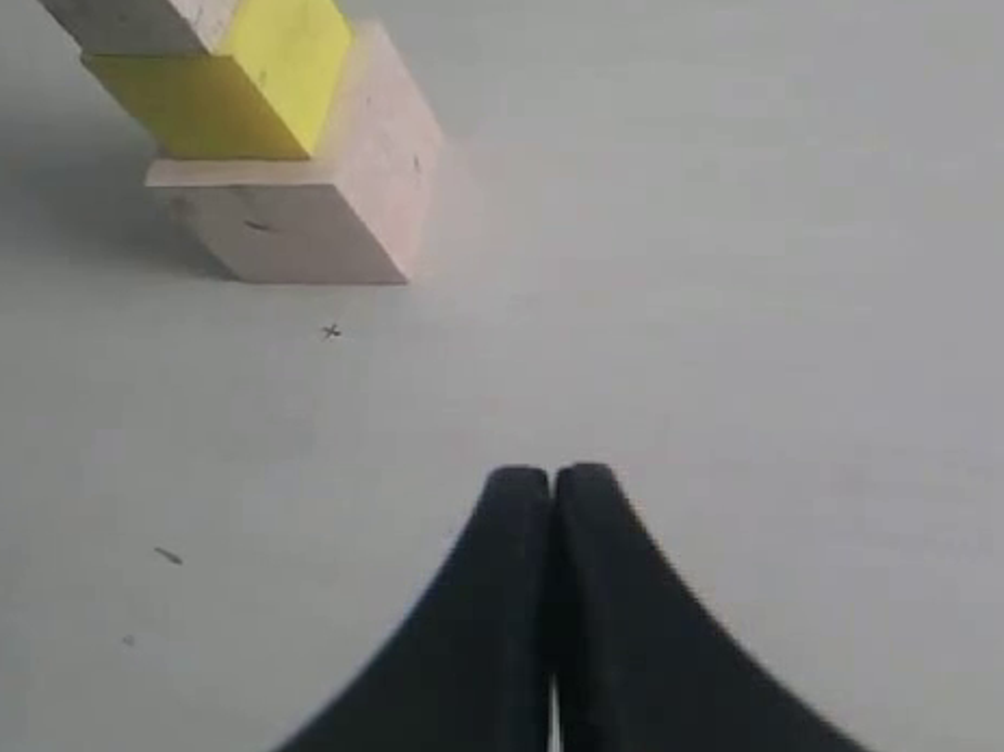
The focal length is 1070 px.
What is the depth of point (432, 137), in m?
0.473
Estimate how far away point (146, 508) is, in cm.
43.0
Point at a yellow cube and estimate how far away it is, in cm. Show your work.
Pixel: (250, 100)
Edges: (157, 135), (333, 1)
Size in pixels = √((333 − 157)² + (135 − 1)²) = 221 px
Actual size ≈ 8.1 cm
Distance = focal length × actual size / size in pixels = 1070 × 8.1 / 221 = 39.2 cm
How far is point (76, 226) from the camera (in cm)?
51.9
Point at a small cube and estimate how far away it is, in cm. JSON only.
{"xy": [337, 215], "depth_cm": 40.5}
